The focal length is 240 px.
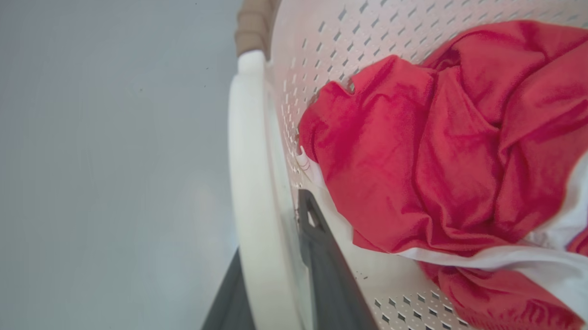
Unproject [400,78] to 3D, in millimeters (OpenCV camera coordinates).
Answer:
(78, -63, 176)

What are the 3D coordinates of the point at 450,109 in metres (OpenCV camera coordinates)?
(0.112, -0.040, 0.172)

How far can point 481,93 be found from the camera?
176 mm

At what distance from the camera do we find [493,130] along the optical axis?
0.164 metres

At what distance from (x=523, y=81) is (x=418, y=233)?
0.131m

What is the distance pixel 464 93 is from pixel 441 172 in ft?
0.197

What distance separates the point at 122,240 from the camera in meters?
0.260

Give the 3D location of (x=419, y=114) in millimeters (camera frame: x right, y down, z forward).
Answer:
(95, -38, 181)

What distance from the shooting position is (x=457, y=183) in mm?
165

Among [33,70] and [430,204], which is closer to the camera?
[430,204]

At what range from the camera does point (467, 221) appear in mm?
162

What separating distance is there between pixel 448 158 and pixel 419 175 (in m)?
0.023

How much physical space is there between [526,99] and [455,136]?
0.162 feet

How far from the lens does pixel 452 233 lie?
158 millimetres

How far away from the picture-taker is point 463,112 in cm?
16.9

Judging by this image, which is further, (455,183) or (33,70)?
(33,70)

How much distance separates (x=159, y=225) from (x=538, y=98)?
0.351 metres

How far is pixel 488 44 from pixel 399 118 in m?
0.085

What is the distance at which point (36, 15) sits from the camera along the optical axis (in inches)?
13.68

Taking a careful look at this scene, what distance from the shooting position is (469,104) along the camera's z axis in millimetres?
169
